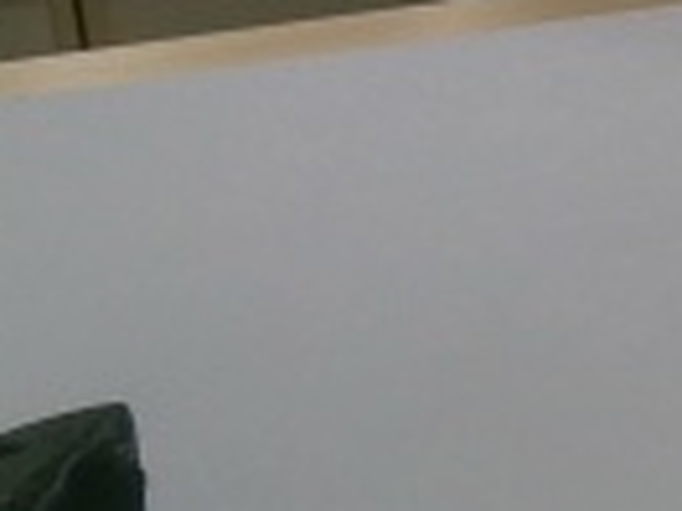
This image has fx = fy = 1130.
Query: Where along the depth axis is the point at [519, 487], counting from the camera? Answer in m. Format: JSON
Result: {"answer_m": 0.253}
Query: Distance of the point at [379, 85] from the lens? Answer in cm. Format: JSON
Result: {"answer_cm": 46.5}
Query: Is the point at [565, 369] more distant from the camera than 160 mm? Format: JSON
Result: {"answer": true}
